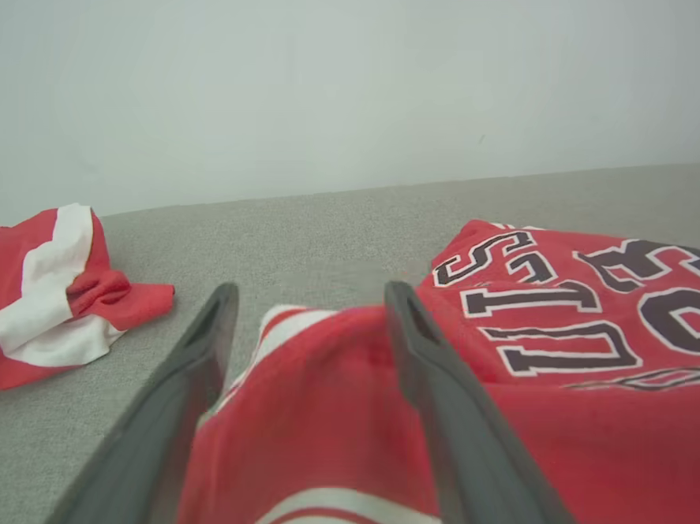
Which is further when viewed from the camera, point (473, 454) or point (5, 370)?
point (5, 370)

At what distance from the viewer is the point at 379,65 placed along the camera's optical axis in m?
0.505

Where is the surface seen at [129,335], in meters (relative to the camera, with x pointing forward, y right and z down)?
(0.227, -0.141, 0.047)

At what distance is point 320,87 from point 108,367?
1.408 ft

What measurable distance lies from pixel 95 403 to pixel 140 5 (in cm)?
46.3

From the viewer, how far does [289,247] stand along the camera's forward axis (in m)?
0.308

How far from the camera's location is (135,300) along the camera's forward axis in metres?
0.232

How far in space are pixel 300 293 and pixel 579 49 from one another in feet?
1.722

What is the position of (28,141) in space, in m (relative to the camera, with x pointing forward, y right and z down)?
(0.475, -0.437, -0.168)

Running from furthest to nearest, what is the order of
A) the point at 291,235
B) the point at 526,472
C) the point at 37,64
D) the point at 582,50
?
the point at 582,50, the point at 37,64, the point at 291,235, the point at 526,472

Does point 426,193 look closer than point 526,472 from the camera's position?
No

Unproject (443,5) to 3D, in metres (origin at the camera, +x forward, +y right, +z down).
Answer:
(0.485, 0.111, -0.309)

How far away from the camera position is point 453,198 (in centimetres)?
38.2

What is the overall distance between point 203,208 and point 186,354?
35.4 centimetres

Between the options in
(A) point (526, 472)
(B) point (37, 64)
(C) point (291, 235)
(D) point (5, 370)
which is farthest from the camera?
(B) point (37, 64)

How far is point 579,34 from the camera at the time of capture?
20.66 inches

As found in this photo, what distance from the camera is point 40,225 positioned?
267mm

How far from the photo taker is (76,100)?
1.520 feet

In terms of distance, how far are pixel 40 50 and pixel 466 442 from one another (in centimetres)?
61.5

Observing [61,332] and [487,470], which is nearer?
[487,470]

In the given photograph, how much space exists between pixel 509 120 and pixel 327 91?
259mm

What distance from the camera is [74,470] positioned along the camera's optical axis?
16.0 cm

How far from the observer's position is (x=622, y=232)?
0.317 m
